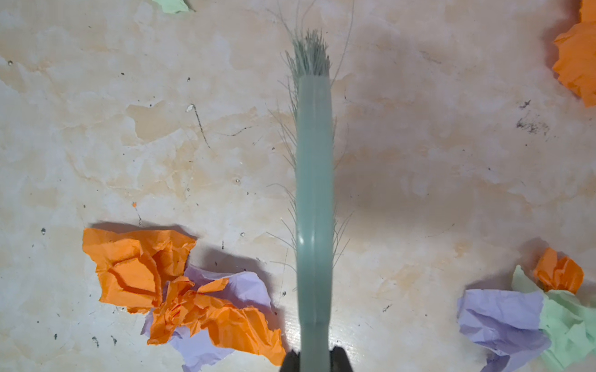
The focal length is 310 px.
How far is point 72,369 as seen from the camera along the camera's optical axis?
24.6cm

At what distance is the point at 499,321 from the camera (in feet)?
0.72

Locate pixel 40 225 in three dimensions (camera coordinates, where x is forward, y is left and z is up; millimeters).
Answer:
(250, 199, -29)

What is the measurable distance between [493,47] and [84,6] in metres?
0.33

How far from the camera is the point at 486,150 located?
23.5 centimetres

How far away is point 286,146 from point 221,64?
7.9 cm

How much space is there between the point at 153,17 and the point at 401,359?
1.045 feet

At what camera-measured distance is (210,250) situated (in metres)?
0.24

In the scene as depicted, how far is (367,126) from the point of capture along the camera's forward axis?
24.0 cm

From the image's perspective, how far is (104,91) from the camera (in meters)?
0.25

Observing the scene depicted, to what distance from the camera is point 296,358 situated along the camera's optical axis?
0.279 feet

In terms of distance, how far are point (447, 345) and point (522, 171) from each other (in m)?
0.14

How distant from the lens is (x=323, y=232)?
0.07 metres

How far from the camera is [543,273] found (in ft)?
0.71

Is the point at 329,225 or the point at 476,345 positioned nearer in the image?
the point at 329,225

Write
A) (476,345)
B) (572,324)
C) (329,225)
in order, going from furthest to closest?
(476,345) > (572,324) > (329,225)

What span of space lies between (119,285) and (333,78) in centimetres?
21.4

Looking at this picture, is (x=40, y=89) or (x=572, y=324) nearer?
(x=572, y=324)

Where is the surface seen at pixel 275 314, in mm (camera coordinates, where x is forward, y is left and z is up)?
(240, 17, -95)

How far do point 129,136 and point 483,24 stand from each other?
0.959ft

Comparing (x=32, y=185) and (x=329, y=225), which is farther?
(x=32, y=185)

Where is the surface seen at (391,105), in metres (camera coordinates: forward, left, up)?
(0.239, -0.074, 0.060)

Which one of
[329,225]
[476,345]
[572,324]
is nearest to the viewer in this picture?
[329,225]
